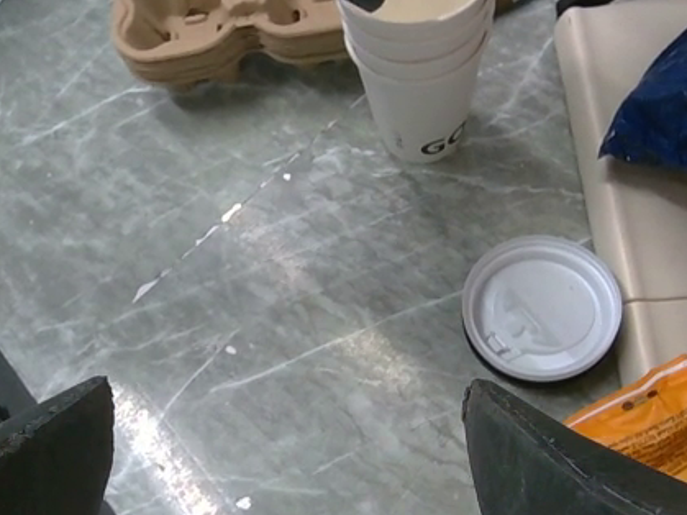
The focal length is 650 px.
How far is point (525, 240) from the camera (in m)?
0.41
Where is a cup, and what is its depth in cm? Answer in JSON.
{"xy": [418, 113], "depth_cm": 41.3}
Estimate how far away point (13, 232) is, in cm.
53.4
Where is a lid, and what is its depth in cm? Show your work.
Position in the image: (541, 300)
Edges: (463, 309), (620, 309)
Apparent size = 620 - 463 = 157 px
Real size ~ 9.2 cm
Distance from the camera = focal length * real size / apparent size = 650 * 9.2 / 157 = 38.1 cm
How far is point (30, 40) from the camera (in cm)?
60.2
